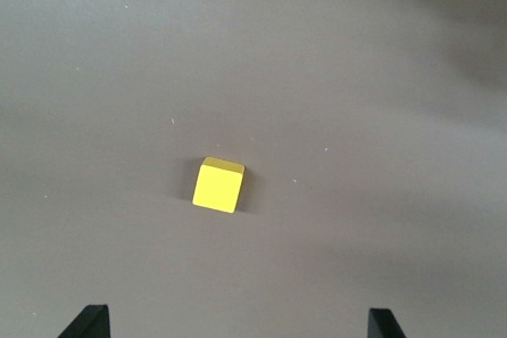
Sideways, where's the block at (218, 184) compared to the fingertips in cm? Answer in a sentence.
With respect to the gripper tips, the lateral displacement of the block at (218, 184) is 4.8cm to the left.
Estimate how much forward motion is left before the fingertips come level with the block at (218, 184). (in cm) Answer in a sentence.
In the gripper's forward direction, the gap from the tips to the block at (218, 184) measures 34.6cm.
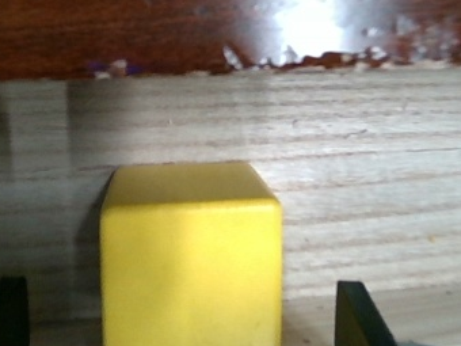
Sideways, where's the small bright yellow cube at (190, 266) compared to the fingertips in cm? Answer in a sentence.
With respect to the gripper tips, the lateral displacement of the small bright yellow cube at (190, 266) is 0.2cm to the right.
